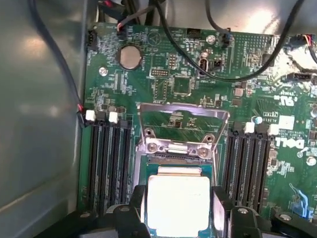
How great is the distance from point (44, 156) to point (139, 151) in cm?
8.1

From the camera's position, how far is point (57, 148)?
17.8 cm

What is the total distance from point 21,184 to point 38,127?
0.123 feet

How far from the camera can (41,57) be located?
0.147 m

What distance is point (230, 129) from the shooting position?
0.204 m

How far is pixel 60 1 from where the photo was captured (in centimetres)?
16.3

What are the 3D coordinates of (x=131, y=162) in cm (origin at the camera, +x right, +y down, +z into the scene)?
(-2.6, 4.1, 21.3)

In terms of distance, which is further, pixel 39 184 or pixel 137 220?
pixel 39 184

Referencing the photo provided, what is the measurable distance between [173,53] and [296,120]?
126mm

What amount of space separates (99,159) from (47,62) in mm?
99

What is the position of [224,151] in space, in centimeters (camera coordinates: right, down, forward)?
(6.0, 3.0, 20.6)

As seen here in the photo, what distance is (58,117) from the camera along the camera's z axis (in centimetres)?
17.6

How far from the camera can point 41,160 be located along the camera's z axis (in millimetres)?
157

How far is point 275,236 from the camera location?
9.0 cm

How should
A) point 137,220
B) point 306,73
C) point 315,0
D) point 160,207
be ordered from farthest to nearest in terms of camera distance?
1. point 315,0
2. point 306,73
3. point 160,207
4. point 137,220

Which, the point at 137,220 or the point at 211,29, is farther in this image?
the point at 211,29

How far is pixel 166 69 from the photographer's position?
0.209 metres
